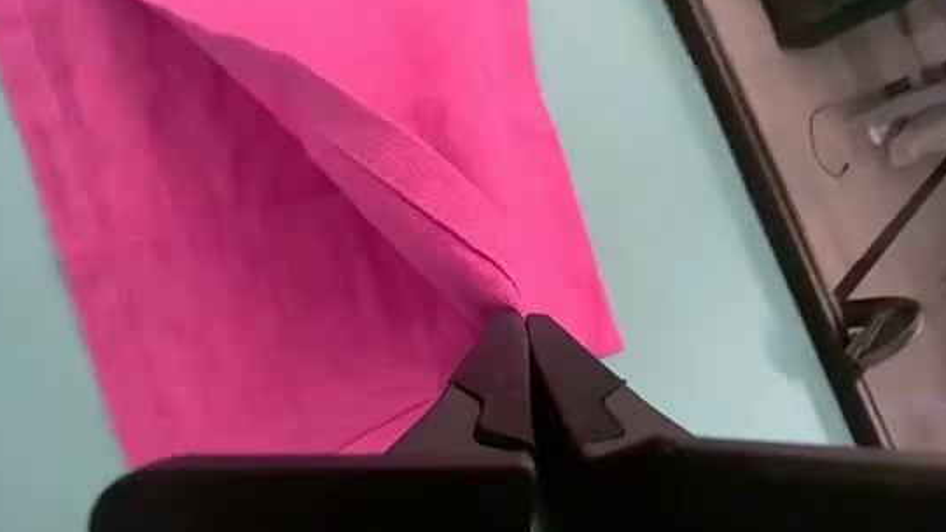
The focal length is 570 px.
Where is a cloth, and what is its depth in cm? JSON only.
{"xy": [294, 186], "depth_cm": 21.5}
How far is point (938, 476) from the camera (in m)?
0.034
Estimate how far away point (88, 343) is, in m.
0.174
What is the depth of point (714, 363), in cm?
33.7
